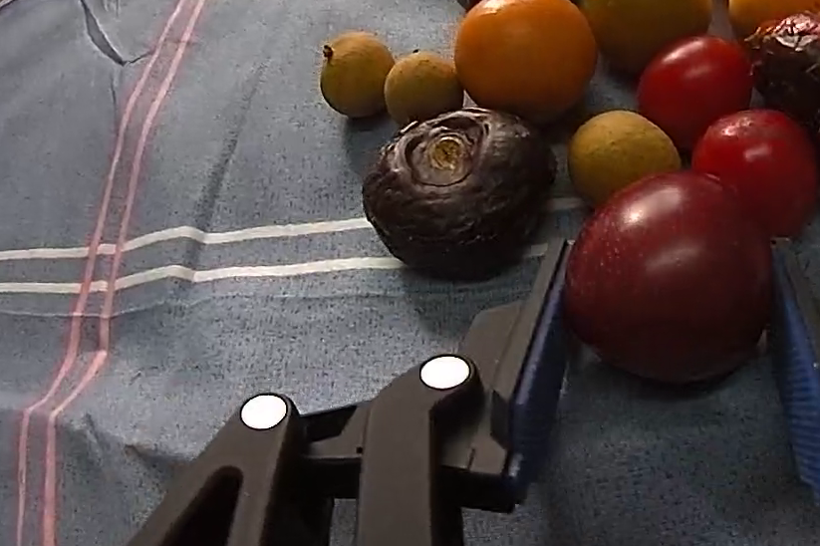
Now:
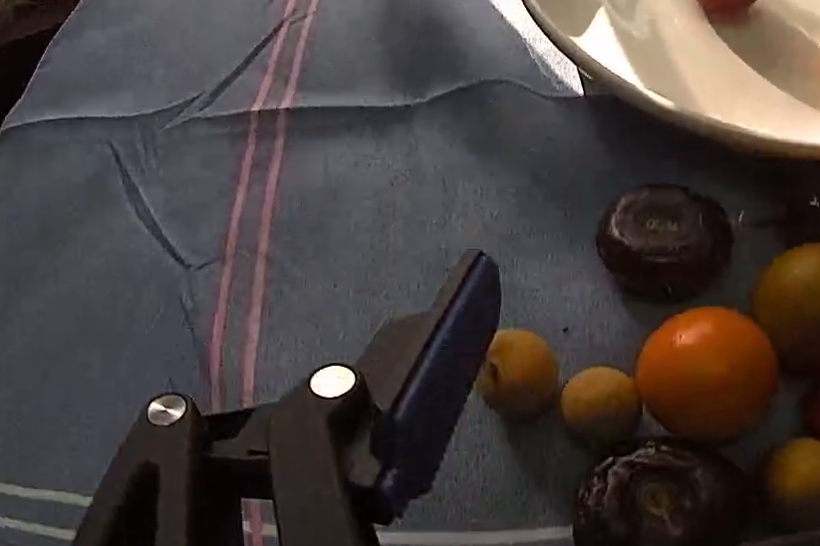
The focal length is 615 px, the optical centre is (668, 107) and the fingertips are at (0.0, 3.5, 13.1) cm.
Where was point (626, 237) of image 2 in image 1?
out of view
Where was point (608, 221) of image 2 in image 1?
out of view
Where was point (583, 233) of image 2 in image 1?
out of view
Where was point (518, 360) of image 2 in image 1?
[349, 51]
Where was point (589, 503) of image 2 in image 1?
[384, 162]
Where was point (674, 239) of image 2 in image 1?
out of view
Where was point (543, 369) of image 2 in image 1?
[373, 59]
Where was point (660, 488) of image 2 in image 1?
[451, 140]
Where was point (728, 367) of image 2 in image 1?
[531, 24]
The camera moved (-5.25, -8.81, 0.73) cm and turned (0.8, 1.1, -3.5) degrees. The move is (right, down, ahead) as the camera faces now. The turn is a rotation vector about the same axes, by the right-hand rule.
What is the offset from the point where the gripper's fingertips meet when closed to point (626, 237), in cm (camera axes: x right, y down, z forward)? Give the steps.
Same point in image 1: out of view, so can't triangulate
Depth ≈ 18.6 cm
Right of the camera = (x - centre x) × depth / focal length = (626 - 668) × 18.6 / 615 = -1.3 cm
Down from the camera = (y - centre y) × depth / focal length = (237 - 107) × 18.6 / 615 = 3.9 cm
Offset = (right, down, depth) - fingertips = (-1.3, 3.9, 18.6) - (0.0, 3.5, 13.1) = (-1.3, 0.4, 5.5) cm
Would closing now pinch that exact spot? no
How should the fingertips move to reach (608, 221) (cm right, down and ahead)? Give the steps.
Same point in image 1: out of view, so can't triangulate
Depth ≈ 19.2 cm
Right of the camera = (x - centre x) × depth / focal length = (608 - 668) × 19.2 / 615 = -1.9 cm
Down from the camera = (y - centre y) × depth / focal length = (221 - 107) × 19.2 / 615 = 3.6 cm
Offset = (right, down, depth) - fingertips = (-1.9, 3.6, 19.2) - (0.0, 3.5, 13.1) = (-1.9, 0.1, 6.1) cm
Would closing now pinch that exact spot? no
